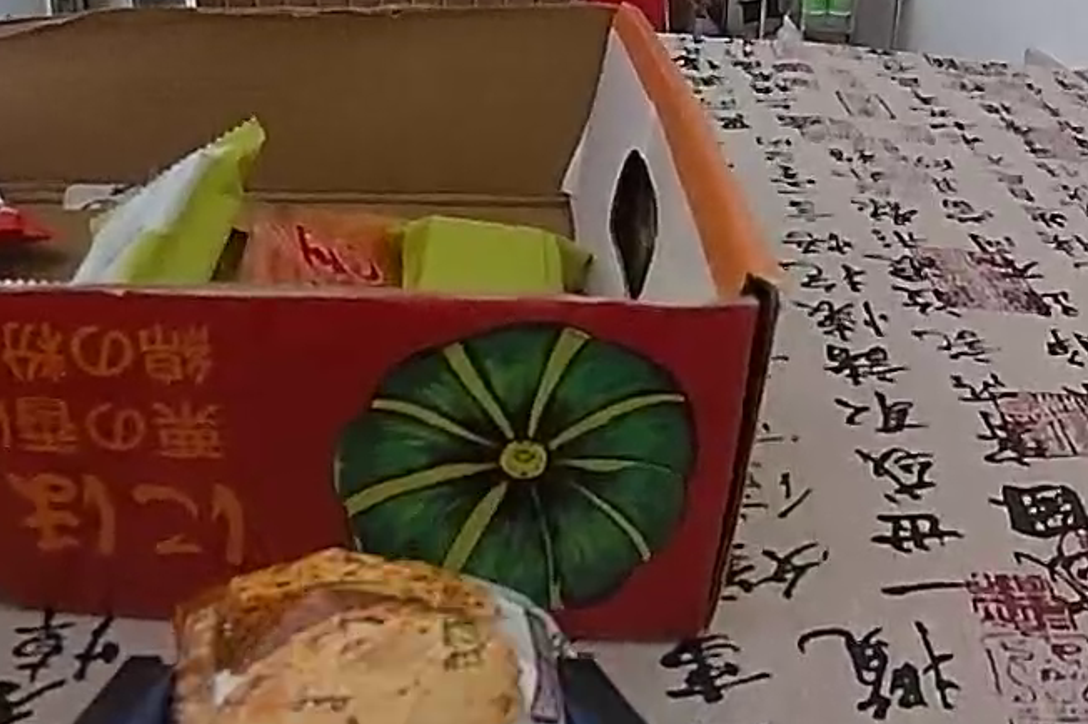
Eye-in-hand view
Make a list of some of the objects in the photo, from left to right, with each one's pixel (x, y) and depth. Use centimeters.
green snack package: [176, 229]; 28.4 cm
red snack package: [284, 247]; 31.9 cm
green snack package: [451, 256]; 30.7 cm

